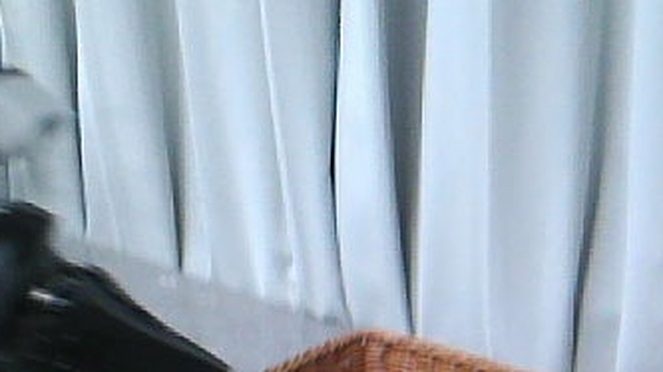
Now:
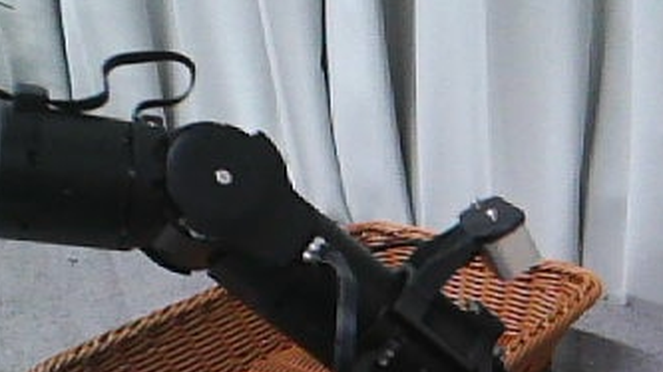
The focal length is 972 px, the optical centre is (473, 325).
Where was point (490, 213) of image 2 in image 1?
moved
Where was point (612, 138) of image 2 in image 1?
[605, 259]
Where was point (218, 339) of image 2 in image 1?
out of view
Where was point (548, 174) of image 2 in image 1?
[543, 289]
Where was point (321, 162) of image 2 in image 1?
[323, 265]
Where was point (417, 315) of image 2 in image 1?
moved
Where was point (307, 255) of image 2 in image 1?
moved
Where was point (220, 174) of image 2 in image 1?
moved
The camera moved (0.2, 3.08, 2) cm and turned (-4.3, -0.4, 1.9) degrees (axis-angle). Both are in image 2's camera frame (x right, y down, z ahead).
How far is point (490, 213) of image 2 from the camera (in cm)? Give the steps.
In image 1: it moved, so can't triangulate
Depth by eye ≈ 46.4 cm
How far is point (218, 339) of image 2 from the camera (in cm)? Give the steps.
In image 1: out of view, so can't triangulate
Depth by eye ≈ 69.9 cm
